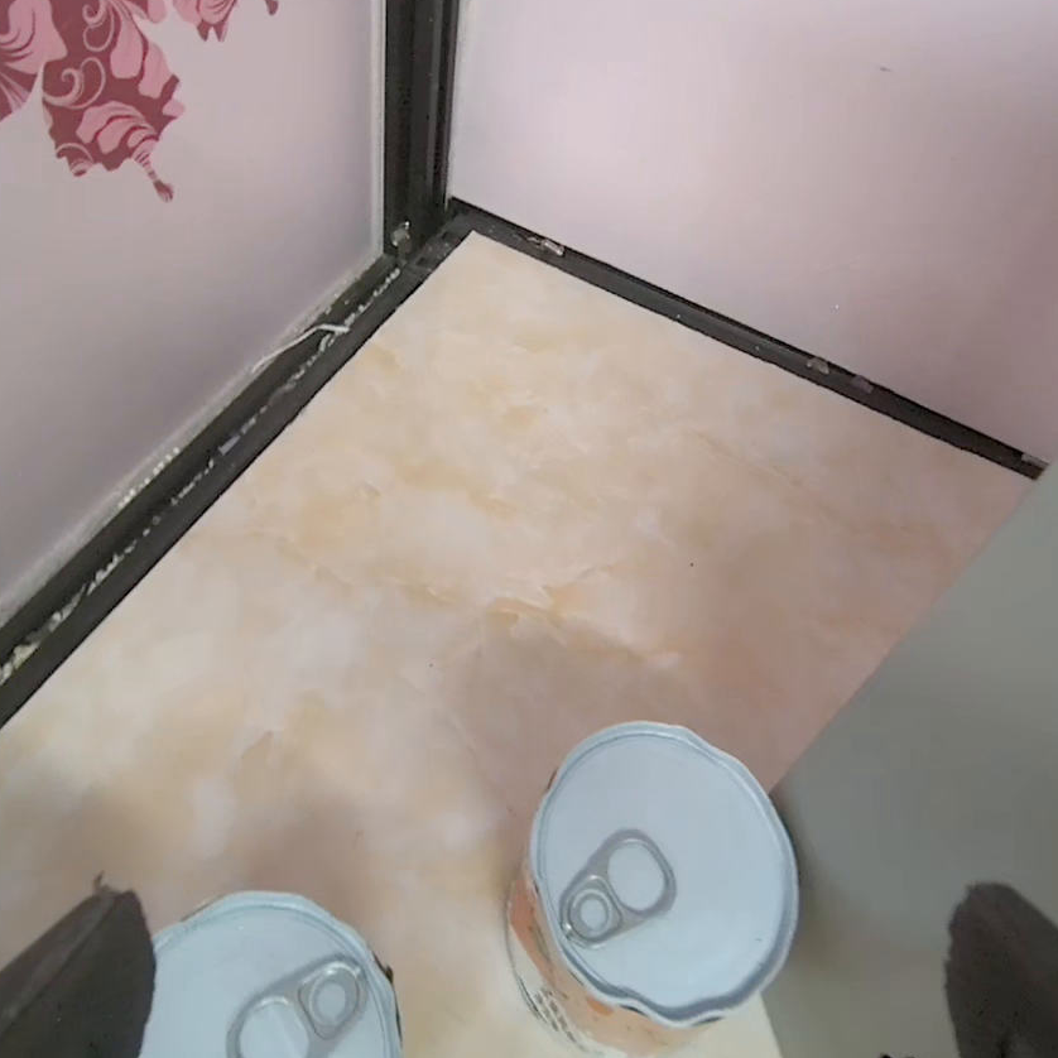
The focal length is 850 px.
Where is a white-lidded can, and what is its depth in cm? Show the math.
Position in the image: (657, 878)
Edges: (529, 835), (783, 962)
Span in the image = √((783 - 529)² + (962 - 835)²) = 284 px
Real span ≈ 7.3 cm
Distance from the camera = focal length × real span / span in the image = 850 × 7.3 / 284 = 21.8 cm
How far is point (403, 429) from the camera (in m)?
0.40
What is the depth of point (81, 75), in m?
0.30
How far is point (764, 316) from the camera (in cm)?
49.9
